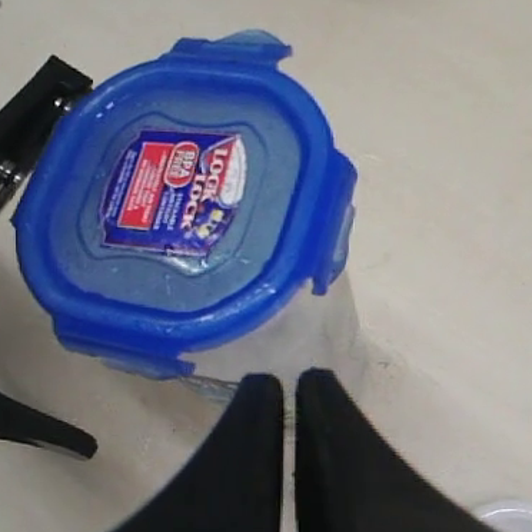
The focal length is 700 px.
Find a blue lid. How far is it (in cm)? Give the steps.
Pixel: (186, 200)
Endpoints: (33, 292), (327, 124)
Size in the image = √((327 − 33)² + (292 − 124)²) = 339 px
Physical size ≈ 7.6 cm
Depth = focal length × physical size / size in the image = 700 × 7.6 / 339 = 15.7 cm
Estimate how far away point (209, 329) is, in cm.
14.4
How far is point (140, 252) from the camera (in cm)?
15.4
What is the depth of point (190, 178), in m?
0.159
